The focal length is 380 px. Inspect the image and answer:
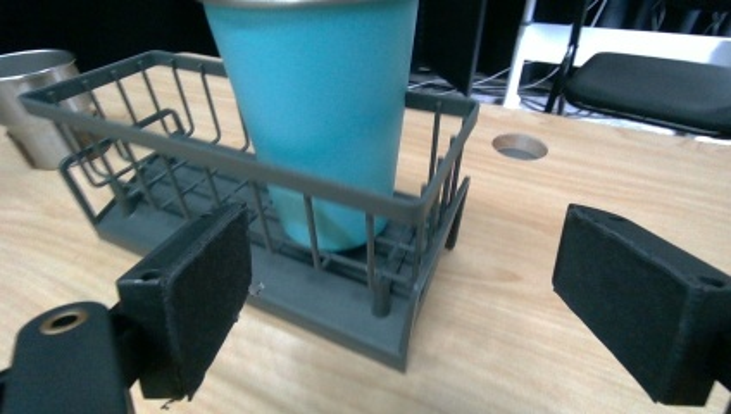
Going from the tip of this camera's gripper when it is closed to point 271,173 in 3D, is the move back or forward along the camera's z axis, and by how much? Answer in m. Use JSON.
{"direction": "forward", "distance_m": 0.030}

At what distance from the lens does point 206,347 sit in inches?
2.81

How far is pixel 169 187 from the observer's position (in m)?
0.262

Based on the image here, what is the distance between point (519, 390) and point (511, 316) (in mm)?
41

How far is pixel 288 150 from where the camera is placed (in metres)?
0.145

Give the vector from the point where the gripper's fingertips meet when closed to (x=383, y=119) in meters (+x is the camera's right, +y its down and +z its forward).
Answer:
(-0.002, -0.040, 0.033)

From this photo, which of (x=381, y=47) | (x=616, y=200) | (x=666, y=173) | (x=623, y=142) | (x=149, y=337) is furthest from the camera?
(x=623, y=142)

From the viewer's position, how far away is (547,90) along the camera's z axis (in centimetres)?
189.5

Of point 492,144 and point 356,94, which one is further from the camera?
point 492,144

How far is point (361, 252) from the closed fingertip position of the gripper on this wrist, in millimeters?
95

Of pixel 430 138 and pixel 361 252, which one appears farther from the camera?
pixel 430 138

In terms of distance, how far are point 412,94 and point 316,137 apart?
0.258 ft

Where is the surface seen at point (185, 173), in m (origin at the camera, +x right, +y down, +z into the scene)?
(-0.128, -0.024, 0.267)

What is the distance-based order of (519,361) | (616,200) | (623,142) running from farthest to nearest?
(623,142) > (616,200) > (519,361)

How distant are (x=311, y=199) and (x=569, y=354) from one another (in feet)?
0.493

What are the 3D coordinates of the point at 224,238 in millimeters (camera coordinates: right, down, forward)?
(-29, 7, 77)

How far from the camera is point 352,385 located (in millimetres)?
178

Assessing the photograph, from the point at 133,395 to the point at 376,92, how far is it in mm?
178

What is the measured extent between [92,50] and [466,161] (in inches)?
45.84

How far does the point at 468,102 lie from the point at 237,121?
0.291 m

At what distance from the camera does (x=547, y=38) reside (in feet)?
5.122

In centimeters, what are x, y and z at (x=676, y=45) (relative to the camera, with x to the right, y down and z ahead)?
(114.4, -59.1, 136.7)

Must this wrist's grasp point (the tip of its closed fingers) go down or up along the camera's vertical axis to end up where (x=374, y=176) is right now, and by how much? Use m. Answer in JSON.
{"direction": "up", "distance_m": 0.019}

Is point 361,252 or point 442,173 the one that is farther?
point 361,252

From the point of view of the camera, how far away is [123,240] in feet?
0.802

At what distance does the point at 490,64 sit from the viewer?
192.0 cm

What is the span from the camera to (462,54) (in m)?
1.587
